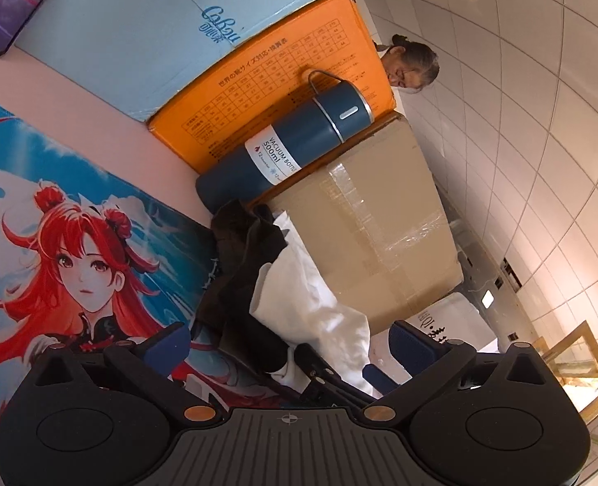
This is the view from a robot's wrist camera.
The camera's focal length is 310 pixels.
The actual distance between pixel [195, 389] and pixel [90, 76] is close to 30.4 cm.
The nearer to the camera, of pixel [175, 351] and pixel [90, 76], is pixel [175, 351].
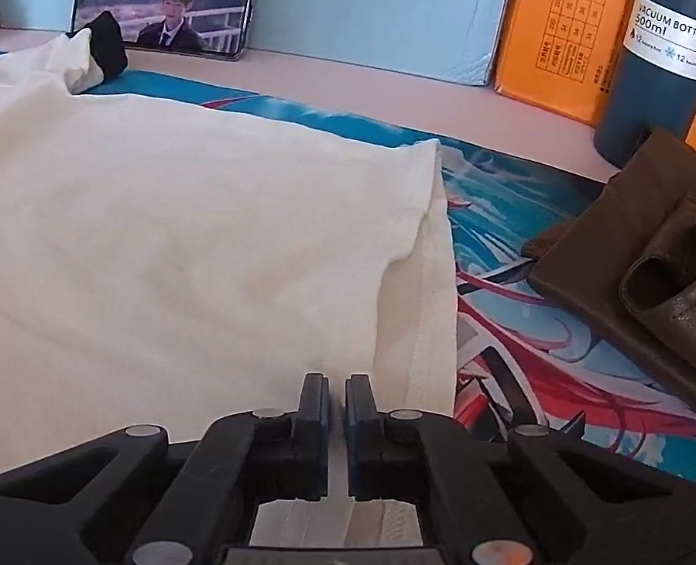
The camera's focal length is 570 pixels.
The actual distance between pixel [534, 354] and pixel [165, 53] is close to 37.5 cm.
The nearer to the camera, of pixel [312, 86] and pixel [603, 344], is pixel [603, 344].
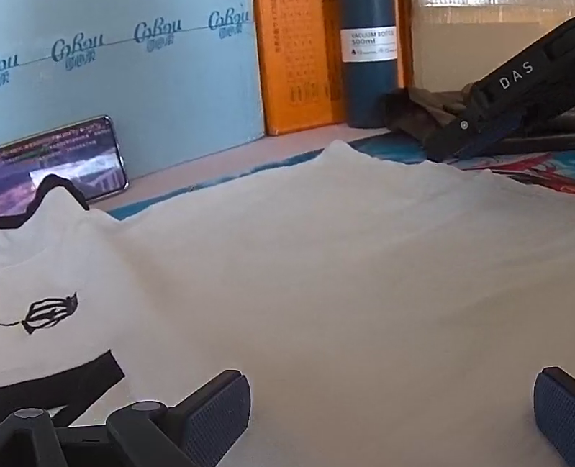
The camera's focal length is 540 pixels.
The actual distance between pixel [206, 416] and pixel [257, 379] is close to 7.2 cm.
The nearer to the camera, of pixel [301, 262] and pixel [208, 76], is pixel [301, 262].
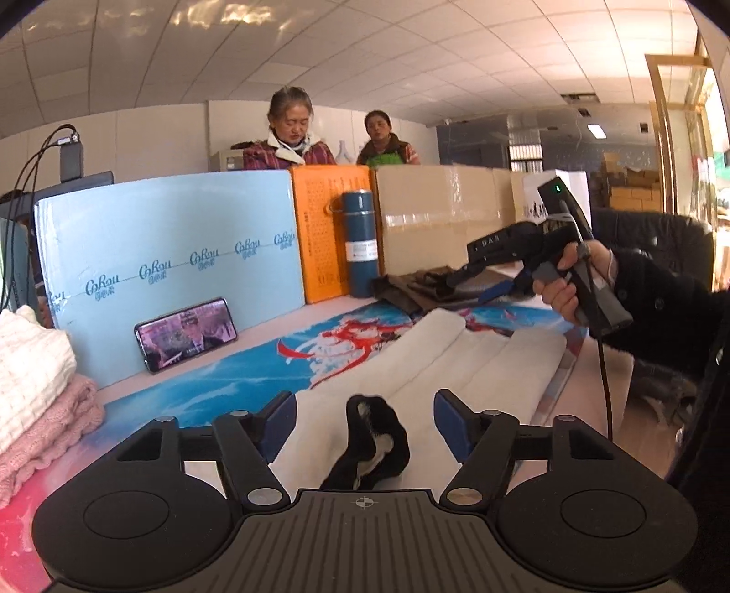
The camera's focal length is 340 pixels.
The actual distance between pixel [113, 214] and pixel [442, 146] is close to 666.7 cm.
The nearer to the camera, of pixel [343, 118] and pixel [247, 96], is pixel [247, 96].
